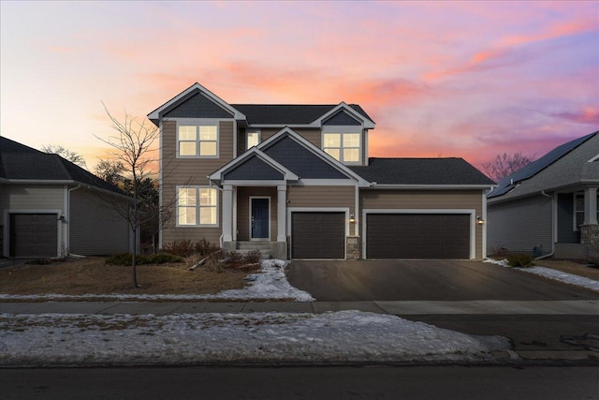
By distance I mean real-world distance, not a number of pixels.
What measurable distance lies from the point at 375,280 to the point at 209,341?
865 centimetres

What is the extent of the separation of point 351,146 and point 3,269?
1591 centimetres

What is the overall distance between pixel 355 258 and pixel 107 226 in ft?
47.7

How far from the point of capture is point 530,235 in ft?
79.8

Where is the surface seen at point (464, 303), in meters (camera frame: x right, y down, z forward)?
(4.12, 2.59, 11.42)

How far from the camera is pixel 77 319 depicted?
30.3 feet

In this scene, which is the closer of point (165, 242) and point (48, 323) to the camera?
point (48, 323)

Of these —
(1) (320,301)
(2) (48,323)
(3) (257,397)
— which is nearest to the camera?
(3) (257,397)

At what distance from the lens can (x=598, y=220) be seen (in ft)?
70.2

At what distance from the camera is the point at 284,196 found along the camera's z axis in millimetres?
19797

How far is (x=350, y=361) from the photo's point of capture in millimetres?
6797

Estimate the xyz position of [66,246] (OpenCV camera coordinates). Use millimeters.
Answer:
(-10546, 2122, 20781)

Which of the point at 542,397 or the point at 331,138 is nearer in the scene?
the point at 542,397

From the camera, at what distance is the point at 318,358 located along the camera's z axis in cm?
686

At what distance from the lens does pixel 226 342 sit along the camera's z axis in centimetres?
733

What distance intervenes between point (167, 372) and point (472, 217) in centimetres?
1805

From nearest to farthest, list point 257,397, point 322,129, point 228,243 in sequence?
point 257,397 < point 228,243 < point 322,129

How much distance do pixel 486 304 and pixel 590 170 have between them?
42.6ft

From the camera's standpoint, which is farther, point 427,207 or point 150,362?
point 427,207

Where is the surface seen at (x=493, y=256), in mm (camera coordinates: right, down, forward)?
(9111, 2634, 21500)

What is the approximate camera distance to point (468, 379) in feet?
19.8

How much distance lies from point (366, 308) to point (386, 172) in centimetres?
1249

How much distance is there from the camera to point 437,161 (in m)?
23.7
